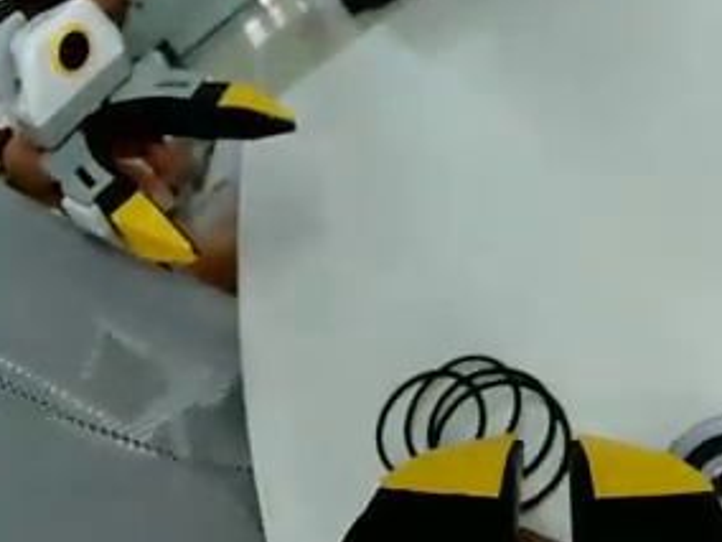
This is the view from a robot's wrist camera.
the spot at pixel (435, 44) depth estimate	39.5 cm
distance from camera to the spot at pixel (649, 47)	23.6 cm
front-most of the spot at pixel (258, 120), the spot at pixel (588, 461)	the spot at pixel (588, 461)
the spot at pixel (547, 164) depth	22.8 cm
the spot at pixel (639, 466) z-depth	8.6 cm
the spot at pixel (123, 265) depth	29.6 cm
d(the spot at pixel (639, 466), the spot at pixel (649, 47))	24.0 cm
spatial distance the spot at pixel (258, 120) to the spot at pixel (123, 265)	11.6 cm
